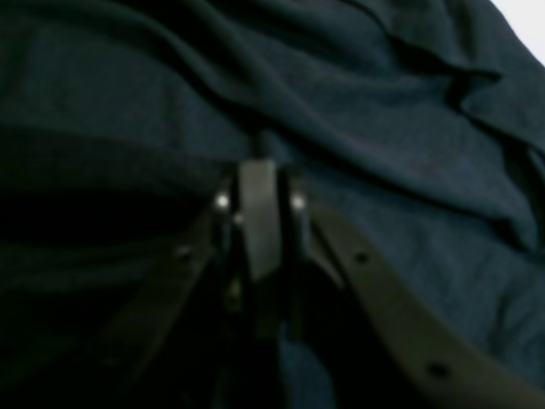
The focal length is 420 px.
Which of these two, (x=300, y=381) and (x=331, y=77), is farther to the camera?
(x=331, y=77)

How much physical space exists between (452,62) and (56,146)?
190 mm

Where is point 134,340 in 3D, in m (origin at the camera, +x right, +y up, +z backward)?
(-0.021, -0.021, -0.063)

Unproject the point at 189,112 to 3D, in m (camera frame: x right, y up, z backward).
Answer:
(-0.036, 0.041, -0.188)

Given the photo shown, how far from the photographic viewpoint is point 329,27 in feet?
0.692

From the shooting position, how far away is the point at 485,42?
0.222 metres

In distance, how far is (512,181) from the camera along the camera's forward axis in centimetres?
21.4

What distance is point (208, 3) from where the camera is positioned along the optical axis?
206 millimetres

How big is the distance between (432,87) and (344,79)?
0.050m

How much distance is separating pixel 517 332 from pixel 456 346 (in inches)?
6.26

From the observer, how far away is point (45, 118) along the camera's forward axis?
170 millimetres

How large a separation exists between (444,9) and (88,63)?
7.08 inches

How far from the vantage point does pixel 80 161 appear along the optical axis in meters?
0.165

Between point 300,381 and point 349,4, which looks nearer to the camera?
point 300,381

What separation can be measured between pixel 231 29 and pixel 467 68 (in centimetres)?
12.2

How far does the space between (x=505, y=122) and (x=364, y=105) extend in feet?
0.261

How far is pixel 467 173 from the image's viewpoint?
8.11 inches

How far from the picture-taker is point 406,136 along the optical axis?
208 millimetres

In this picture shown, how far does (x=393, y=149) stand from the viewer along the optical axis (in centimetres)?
20.1

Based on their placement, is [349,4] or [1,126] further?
[349,4]

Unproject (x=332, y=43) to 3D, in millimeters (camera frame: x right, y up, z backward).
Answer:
(30, 80, -212)
